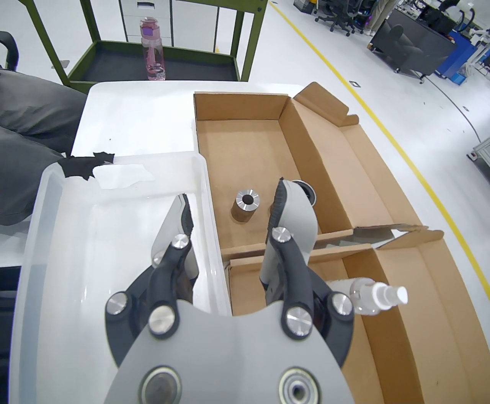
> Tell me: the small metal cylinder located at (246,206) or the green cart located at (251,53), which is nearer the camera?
small metal cylinder
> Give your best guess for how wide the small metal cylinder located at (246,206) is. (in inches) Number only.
1.4
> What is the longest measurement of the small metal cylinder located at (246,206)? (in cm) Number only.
6.0
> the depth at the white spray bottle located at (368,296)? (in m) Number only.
0.181
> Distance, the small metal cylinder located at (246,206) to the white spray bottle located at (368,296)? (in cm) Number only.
18.0
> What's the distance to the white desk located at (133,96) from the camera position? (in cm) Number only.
43.2
